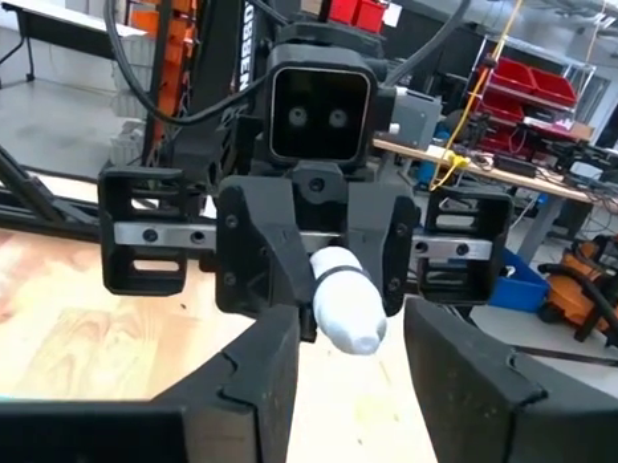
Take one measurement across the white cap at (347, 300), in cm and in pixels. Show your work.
True span ≈ 2.0 cm
Endpoints: (313, 308), (379, 293)
Span in the image = √((379 − 313)² + (308 − 293)²) = 68 px
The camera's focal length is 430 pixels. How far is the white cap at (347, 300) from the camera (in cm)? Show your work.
Distance from the camera = focal length × true span ÷ span in the image = 430 × 2.0 ÷ 68 = 12.6 cm
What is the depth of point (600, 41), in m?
4.787
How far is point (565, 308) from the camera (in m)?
2.529
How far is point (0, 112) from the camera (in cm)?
308.5
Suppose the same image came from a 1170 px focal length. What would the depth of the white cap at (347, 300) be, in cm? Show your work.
Distance from the camera = focal length × true span ÷ span in the image = 1170 × 2.0 ÷ 68 = 34.4 cm
